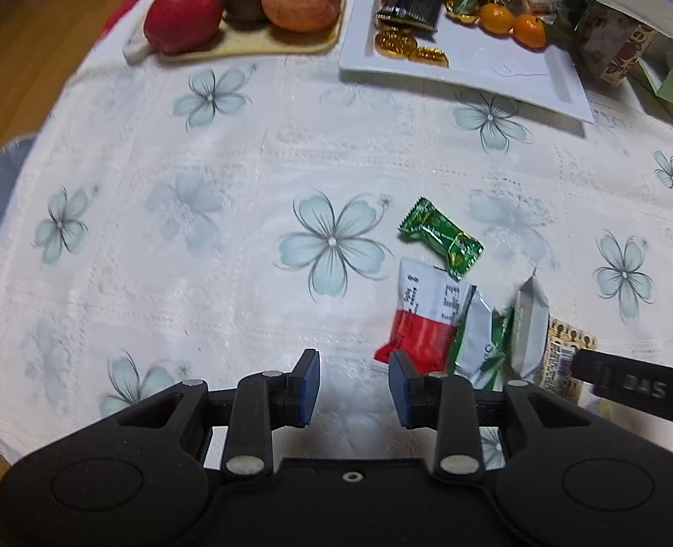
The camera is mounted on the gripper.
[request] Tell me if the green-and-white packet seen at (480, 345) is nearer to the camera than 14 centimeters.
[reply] no
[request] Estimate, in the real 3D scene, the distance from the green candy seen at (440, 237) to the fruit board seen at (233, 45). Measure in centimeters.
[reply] About 28.4 centimeters.
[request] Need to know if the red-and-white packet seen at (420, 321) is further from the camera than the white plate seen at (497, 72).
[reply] no
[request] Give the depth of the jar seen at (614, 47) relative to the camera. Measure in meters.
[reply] The jar seen at (614, 47) sits about 0.246 meters away.
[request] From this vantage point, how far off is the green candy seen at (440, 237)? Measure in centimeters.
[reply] Roughly 23.6 centimeters from the viewpoint.
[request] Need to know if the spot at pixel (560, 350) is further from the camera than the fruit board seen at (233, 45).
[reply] no
